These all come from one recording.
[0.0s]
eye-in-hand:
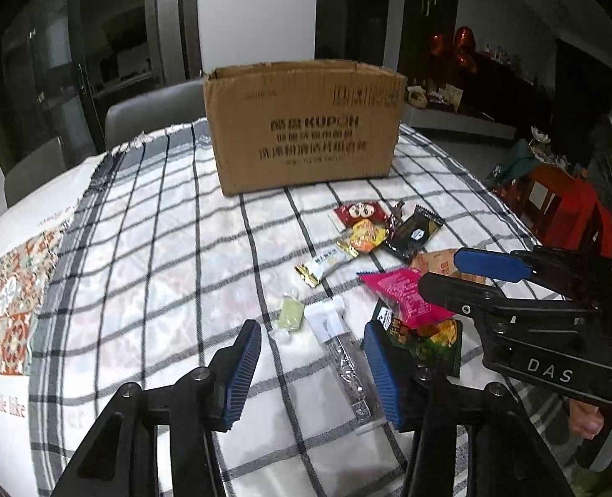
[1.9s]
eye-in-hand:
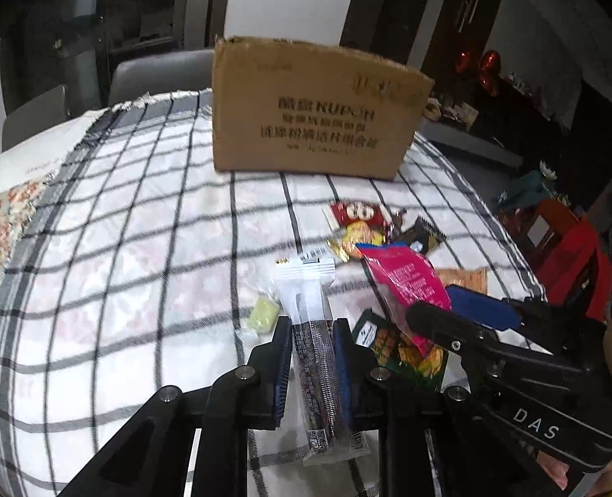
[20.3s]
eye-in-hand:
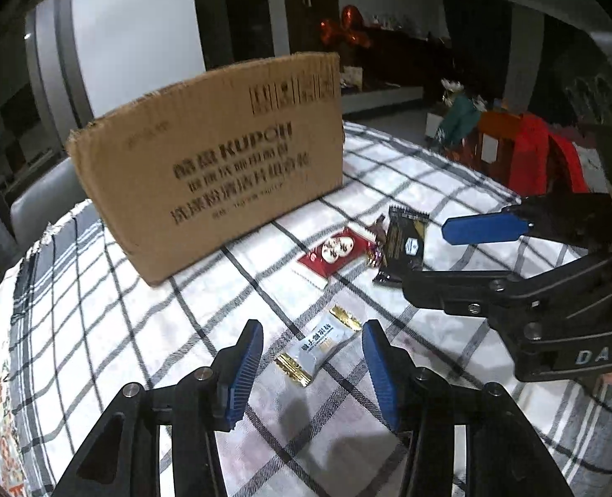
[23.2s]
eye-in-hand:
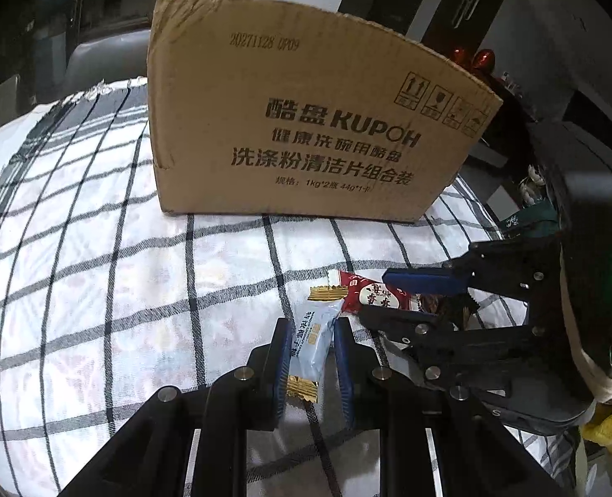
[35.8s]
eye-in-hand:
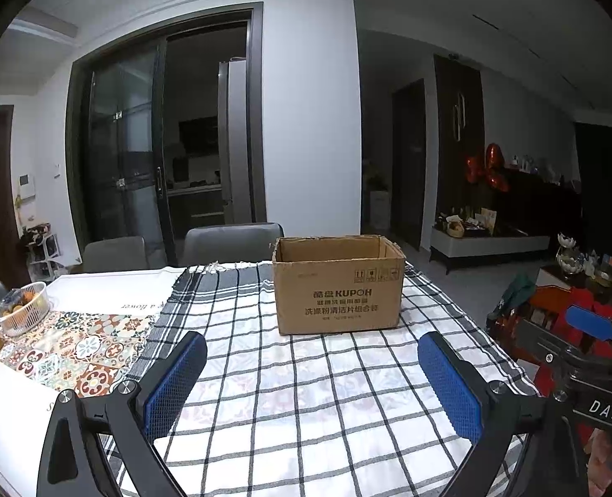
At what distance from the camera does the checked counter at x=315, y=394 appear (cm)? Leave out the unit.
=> 33.6
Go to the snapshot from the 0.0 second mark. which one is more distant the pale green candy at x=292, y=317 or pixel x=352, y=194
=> pixel x=352, y=194
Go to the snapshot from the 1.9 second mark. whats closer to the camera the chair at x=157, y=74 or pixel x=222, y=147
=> pixel x=222, y=147
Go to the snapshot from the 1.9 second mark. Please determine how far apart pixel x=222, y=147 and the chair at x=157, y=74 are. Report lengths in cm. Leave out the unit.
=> 50.6
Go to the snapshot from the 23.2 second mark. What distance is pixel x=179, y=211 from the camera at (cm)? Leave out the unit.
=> 17.2
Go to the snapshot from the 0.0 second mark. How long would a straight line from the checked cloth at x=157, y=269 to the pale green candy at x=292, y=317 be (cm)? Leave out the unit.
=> 15.6
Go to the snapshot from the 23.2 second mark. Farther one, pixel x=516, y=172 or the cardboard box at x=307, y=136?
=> pixel x=516, y=172
